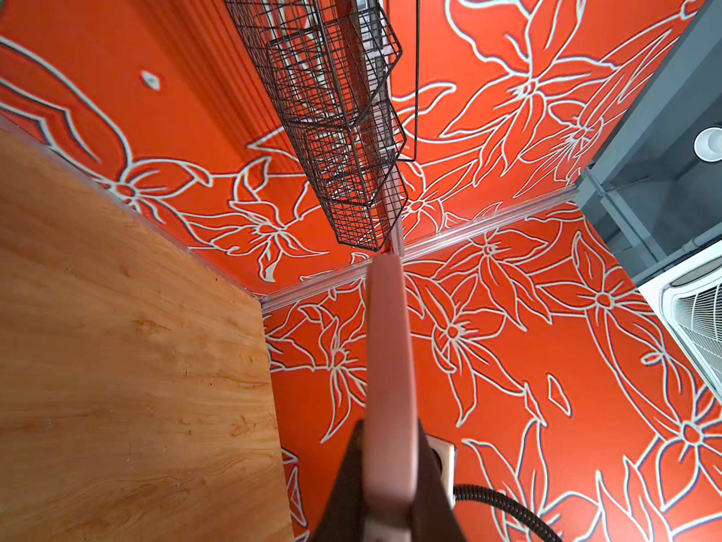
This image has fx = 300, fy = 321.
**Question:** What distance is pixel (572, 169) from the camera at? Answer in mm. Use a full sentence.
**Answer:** Along the camera's viewing axis, pixel (572, 169) is 763 mm out.

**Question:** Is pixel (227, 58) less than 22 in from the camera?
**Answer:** Yes

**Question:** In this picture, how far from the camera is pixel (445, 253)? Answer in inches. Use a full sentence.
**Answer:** The distance between the lens and pixel (445, 253) is 33.7 in.

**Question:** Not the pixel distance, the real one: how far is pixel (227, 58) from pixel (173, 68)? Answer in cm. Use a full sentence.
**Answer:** The straight-line distance between pixel (227, 58) and pixel (173, 68) is 6.0 cm.

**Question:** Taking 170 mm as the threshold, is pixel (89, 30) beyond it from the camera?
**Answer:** Yes

